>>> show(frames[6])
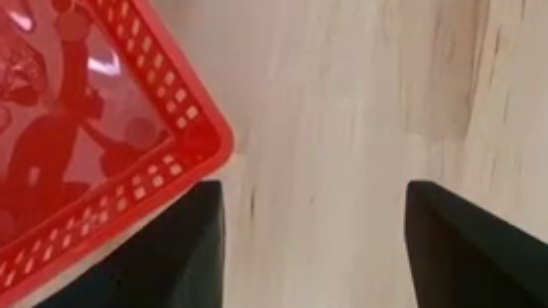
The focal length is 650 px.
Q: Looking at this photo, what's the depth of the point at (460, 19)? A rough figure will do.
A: 28 cm
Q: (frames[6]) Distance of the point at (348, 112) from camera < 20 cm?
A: no
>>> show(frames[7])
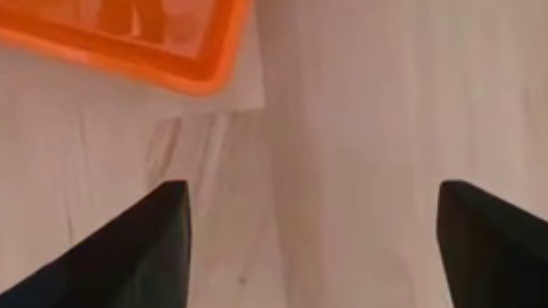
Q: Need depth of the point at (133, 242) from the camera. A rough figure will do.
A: 8 cm
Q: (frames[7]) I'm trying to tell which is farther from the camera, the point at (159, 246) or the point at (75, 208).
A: the point at (75, 208)
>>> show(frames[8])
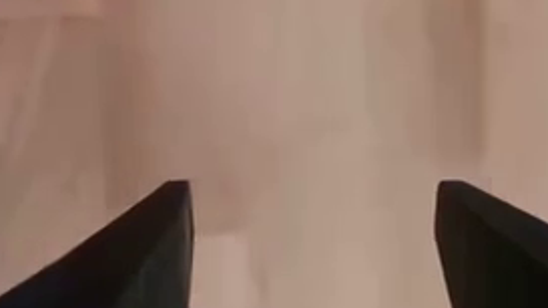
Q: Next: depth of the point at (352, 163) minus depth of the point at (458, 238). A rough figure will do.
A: 14 cm
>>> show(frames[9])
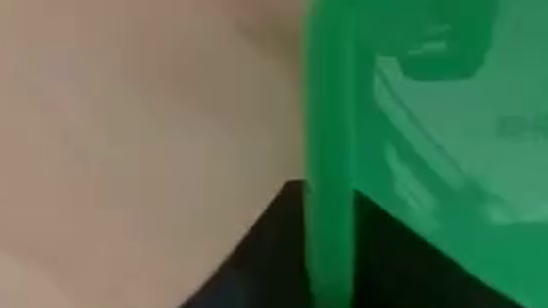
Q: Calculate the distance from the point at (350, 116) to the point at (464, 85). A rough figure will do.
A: 2 cm
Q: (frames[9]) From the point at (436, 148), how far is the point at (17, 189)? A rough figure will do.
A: 8 cm
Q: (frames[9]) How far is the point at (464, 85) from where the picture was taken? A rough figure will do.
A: 12 cm
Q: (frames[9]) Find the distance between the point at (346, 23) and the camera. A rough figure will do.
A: 11 cm
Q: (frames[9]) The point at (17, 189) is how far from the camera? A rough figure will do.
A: 12 cm
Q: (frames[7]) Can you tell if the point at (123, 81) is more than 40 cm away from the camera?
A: no
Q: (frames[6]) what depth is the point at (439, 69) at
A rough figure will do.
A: 28 cm
